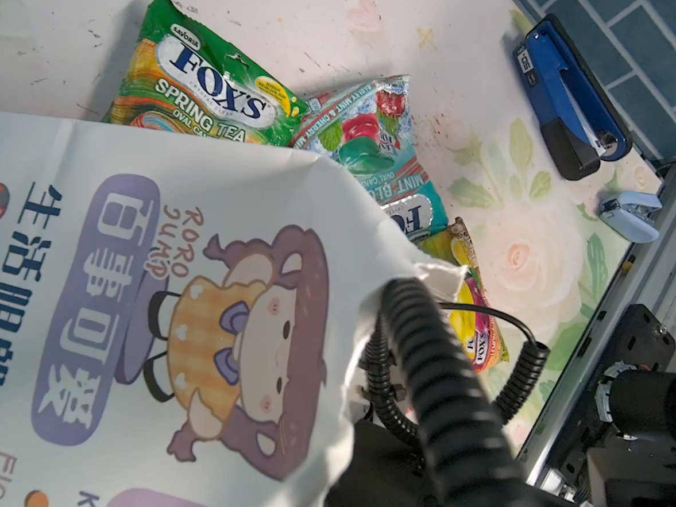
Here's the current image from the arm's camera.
length of the dark blue stapler at [568, 93] - 14.8 centimeters
the dark blue stapler at [568, 93] range from camera - 40.1 centimeters
the small pale blue stapler at [630, 209] z-depth - 42.1 centimeters
